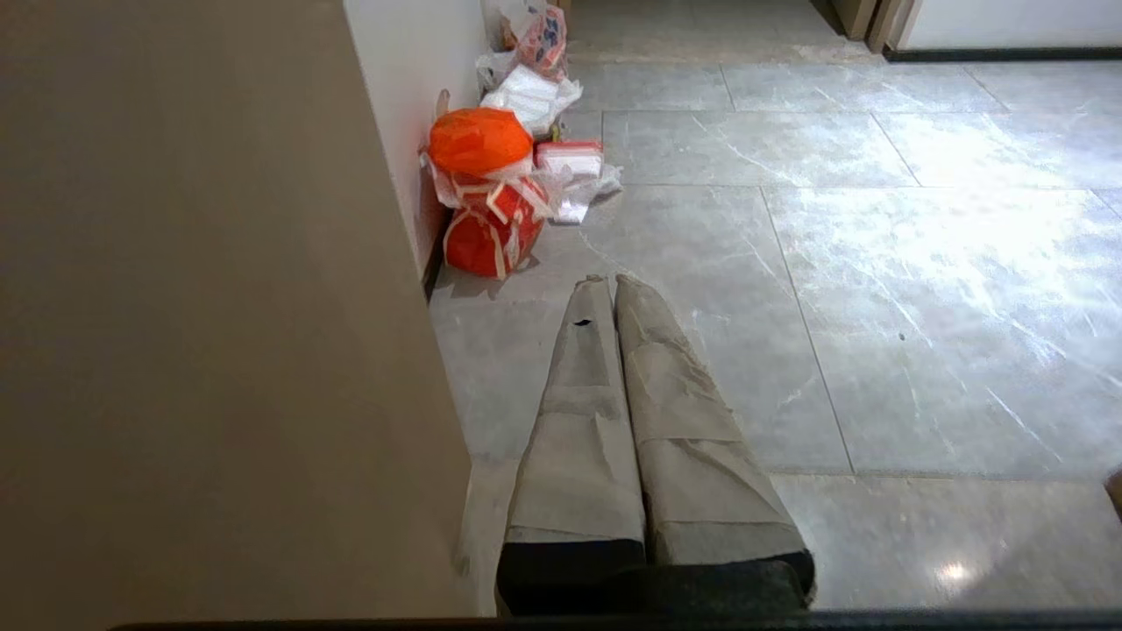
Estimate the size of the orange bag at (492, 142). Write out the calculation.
Actual size ≈ 19.9 cm
Edges: (429, 142), (532, 142)
Apparent size = 532 − 429 = 103 px
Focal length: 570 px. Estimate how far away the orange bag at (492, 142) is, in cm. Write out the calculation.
Distance = focal length × actual size / apparent size = 570 × 19.9 / 103 = 110.1 cm
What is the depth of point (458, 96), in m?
1.471
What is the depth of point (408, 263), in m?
0.579
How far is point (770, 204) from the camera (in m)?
1.408
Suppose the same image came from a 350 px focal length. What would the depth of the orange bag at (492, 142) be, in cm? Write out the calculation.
Distance = focal length × actual size / apparent size = 350 × 19.9 / 103 = 67.6 cm
